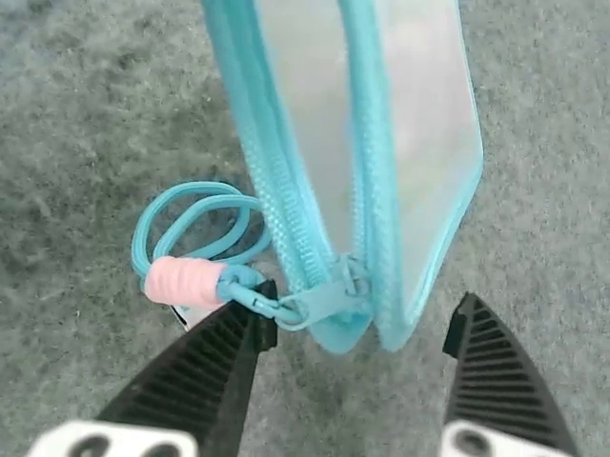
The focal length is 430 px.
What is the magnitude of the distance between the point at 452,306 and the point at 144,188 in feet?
0.62

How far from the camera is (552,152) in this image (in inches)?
12.22

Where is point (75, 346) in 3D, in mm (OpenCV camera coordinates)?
(-96, 52, 186)

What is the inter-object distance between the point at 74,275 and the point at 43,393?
50mm

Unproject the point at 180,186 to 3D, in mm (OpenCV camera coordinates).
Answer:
(-56, -18, 203)

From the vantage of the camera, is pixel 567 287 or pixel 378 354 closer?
pixel 378 354

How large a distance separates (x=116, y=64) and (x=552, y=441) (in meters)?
0.22

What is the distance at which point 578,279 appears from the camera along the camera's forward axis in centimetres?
30.6

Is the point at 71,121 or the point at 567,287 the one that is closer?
the point at 71,121

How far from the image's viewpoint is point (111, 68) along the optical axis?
0.20 metres

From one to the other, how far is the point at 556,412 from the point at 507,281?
215 millimetres

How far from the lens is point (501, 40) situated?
305mm

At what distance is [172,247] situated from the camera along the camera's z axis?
0.673 ft

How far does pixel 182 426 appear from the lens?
0.08 meters

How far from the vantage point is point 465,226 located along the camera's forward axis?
0.27 m

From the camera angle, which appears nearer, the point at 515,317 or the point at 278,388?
the point at 278,388

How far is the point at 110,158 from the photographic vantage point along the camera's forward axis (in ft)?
0.66
